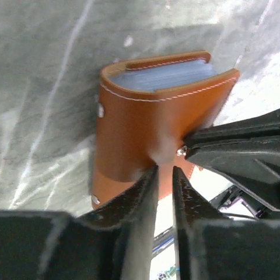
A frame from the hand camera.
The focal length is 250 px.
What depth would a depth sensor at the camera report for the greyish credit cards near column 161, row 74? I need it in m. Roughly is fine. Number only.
0.12
